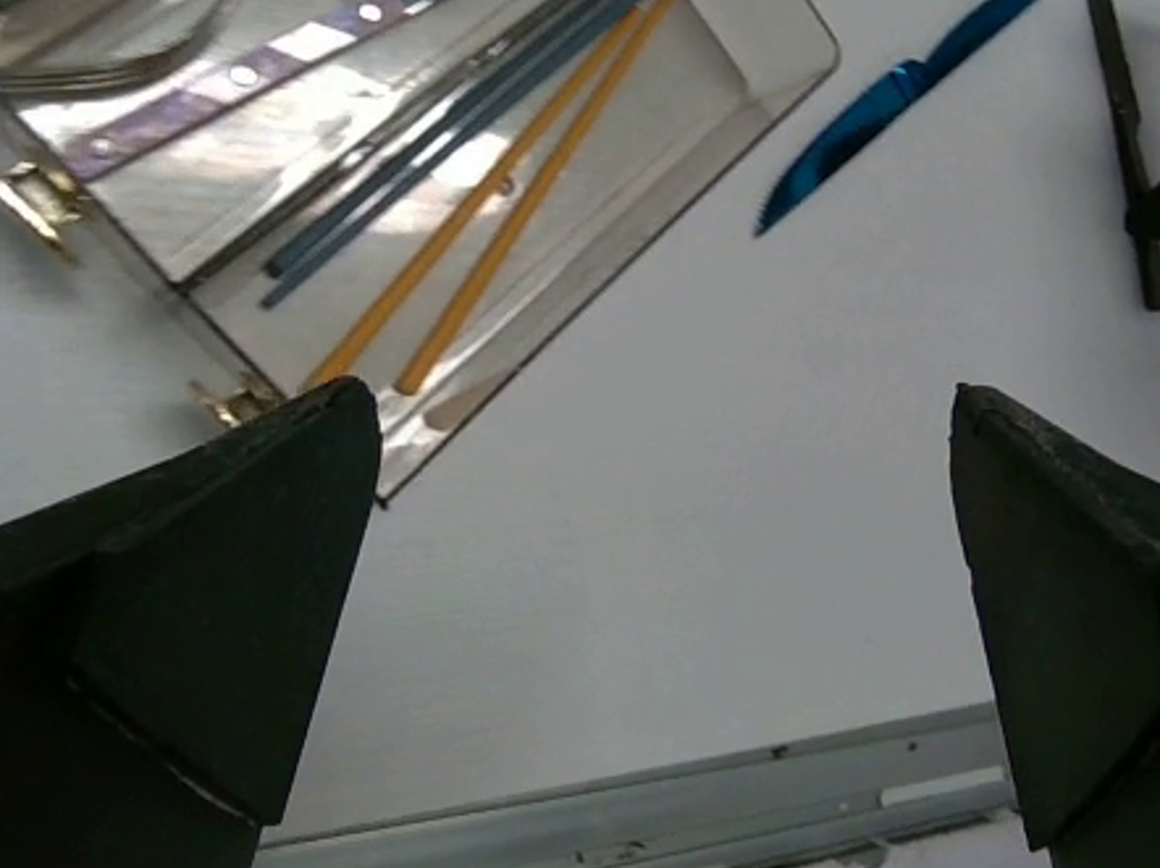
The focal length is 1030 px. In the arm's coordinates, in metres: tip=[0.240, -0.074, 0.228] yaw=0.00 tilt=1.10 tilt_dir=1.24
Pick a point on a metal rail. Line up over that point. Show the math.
Metal rail: at (667, 832)
Where the gripper would land: (320, 404)
Offset right in the picture ≈ 0.135 m
Offset up in the picture ≈ -0.161 m
Picture right, in the arm's axes = (cos(yaw), sin(yaw)) = (cos(0.00), sin(0.00)) = (1.000, 0.000)
Picture up, in the arm's axes = (-sin(yaw), cos(yaw)) = (0.000, 1.000)
Move = offset right · picture right + offset up · picture up = 0.135 · (1.000, 0.000) + (-0.161) · (0.000, 1.000) = (0.135, -0.161) m
Goal = tip + move = (0.240, -0.074) + (0.135, -0.161) = (0.375, -0.235) m
Length of the move = √(0.135² + (-0.161)²) = 0.210 m
Lined up before the move (within 0.02 m)? 0.210 ≥ 0.02, so no
